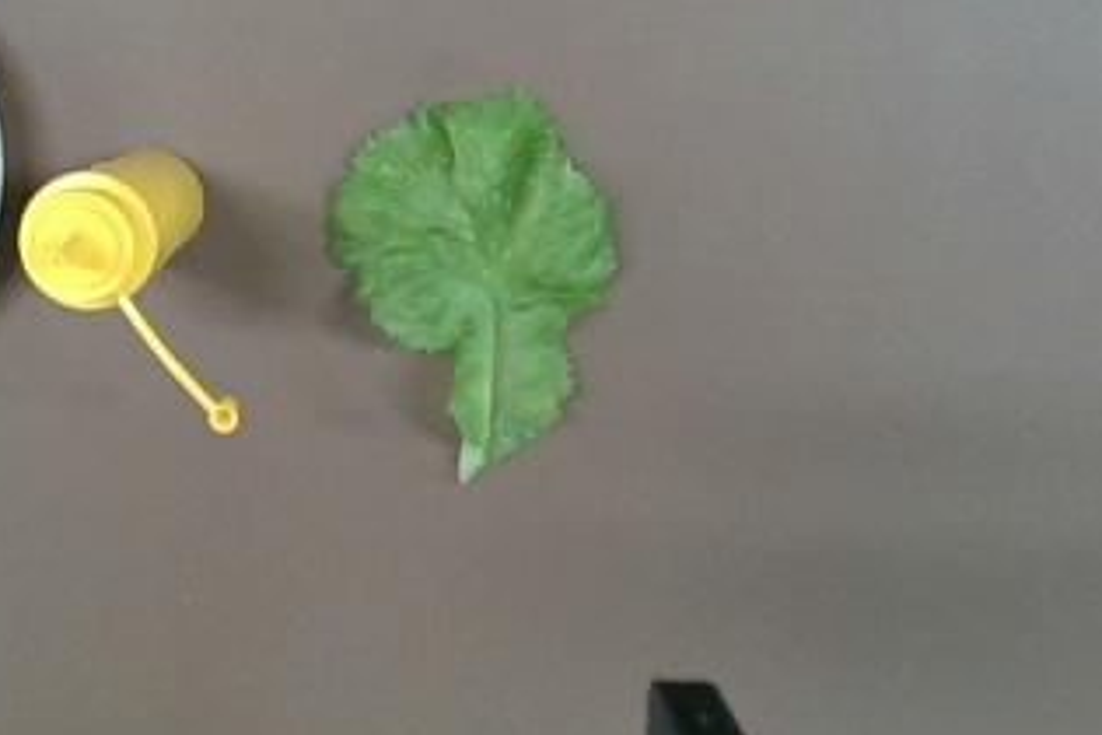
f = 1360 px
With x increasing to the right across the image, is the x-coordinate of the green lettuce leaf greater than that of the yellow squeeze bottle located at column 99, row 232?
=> Yes
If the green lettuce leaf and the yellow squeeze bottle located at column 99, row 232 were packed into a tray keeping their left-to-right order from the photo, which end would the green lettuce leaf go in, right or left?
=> Right
